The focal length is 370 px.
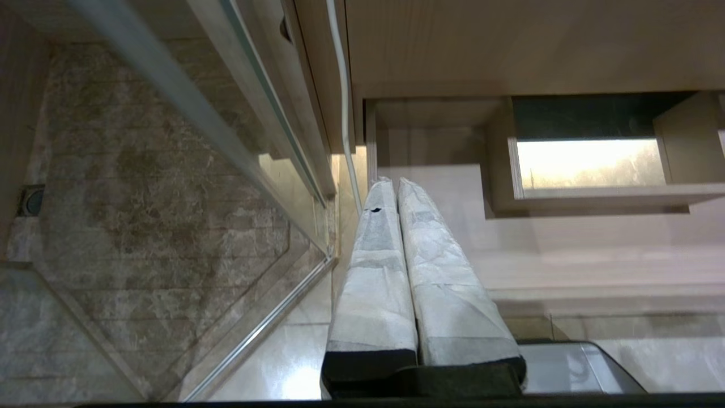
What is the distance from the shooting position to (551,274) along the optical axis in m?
0.733

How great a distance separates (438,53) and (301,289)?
628 mm

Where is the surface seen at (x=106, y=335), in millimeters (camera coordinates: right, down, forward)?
(-608, 311, 883)

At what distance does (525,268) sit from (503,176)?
0.653ft

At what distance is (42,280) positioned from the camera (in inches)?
35.82

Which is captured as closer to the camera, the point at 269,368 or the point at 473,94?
the point at 473,94

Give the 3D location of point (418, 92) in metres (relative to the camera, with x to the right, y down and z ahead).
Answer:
(0.100, -0.193, 0.613)

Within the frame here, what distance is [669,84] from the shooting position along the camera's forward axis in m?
0.606

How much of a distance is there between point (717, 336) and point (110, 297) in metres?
1.548

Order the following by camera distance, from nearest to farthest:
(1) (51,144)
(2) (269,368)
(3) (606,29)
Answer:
(3) (606,29)
(2) (269,368)
(1) (51,144)

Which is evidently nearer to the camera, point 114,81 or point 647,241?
point 647,241

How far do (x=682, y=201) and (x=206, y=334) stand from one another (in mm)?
1075

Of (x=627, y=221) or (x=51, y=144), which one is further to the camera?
(x=51, y=144)

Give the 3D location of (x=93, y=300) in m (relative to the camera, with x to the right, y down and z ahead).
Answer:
(-0.653, 0.230, 0.902)

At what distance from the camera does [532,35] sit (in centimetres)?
47.6

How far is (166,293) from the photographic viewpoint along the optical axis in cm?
90.3

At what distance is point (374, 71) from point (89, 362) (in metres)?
0.933

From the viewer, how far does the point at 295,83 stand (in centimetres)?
48.3

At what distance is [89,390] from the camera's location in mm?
856

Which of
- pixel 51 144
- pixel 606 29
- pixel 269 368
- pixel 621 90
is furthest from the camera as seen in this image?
pixel 51 144

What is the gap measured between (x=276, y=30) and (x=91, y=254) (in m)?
0.854

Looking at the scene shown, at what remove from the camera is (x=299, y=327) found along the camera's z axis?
0.909m

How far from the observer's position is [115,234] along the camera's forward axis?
940mm
